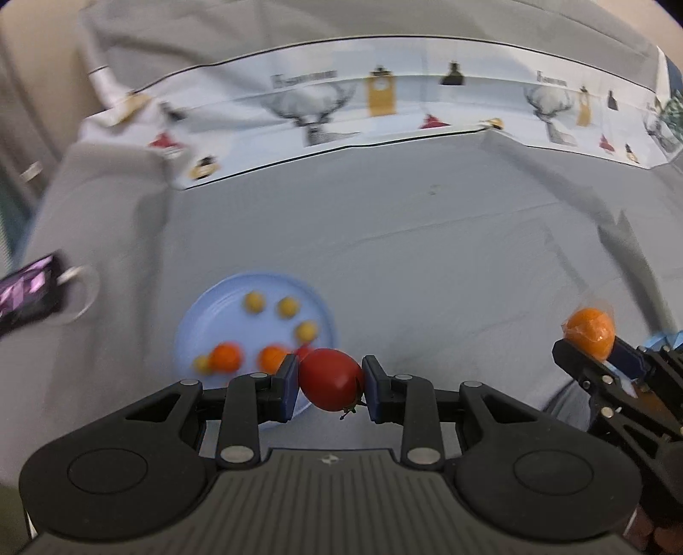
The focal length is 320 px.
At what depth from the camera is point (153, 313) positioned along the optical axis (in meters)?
0.380

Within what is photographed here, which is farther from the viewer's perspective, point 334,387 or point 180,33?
point 180,33

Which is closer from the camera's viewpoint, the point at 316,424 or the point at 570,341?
the point at 570,341

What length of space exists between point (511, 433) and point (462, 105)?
0.754 meters

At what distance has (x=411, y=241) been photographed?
46.0 centimetres

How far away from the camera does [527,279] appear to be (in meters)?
0.421

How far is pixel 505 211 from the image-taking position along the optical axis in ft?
1.602

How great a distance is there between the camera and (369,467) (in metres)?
0.057

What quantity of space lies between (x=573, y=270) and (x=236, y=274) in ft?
1.770

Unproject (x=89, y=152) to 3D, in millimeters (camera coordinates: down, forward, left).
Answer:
(-186, 317, 341)

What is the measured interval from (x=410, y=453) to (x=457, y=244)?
1.453 feet

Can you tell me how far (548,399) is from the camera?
0.330 m

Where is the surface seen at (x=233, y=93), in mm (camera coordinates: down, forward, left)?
(-378, 521, 195)

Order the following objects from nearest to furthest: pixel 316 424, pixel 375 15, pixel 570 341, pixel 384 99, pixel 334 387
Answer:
pixel 334 387 < pixel 570 341 < pixel 316 424 < pixel 375 15 < pixel 384 99

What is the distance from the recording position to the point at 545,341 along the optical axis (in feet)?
1.211

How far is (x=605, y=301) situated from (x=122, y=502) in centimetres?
60.9

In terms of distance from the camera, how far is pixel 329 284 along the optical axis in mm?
428

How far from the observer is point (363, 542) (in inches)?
1.48

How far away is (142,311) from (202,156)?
1.217ft

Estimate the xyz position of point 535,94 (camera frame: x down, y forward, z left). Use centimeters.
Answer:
(-47.5, 56.2, -50.2)

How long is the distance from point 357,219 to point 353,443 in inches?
12.64

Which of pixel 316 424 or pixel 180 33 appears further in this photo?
pixel 180 33

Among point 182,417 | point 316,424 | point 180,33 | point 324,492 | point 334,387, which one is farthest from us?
point 180,33
